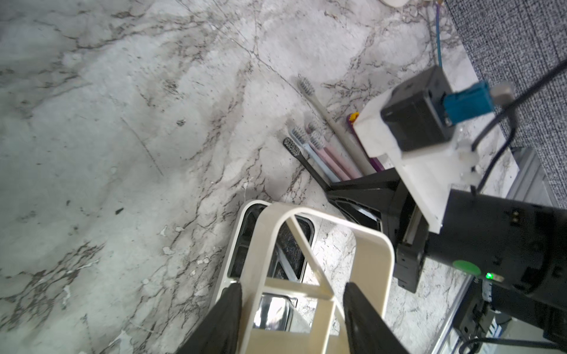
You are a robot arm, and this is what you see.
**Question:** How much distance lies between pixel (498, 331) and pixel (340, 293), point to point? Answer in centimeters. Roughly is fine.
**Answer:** 36 centimeters

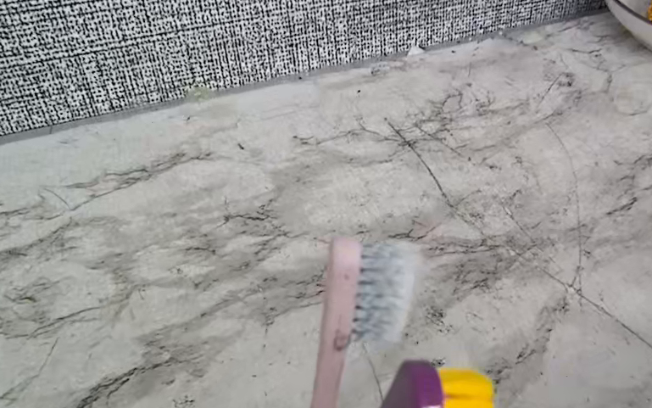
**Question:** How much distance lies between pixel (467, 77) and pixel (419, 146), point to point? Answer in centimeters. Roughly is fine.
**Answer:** 10 centimeters

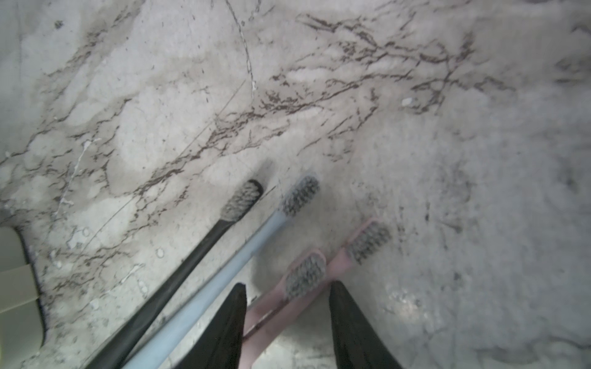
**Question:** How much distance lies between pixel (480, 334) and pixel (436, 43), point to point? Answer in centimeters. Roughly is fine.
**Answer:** 12 centimeters

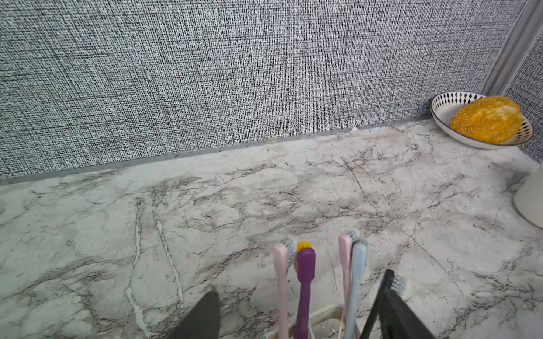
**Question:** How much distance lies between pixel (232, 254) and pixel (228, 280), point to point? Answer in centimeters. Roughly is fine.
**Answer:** 3 centimeters

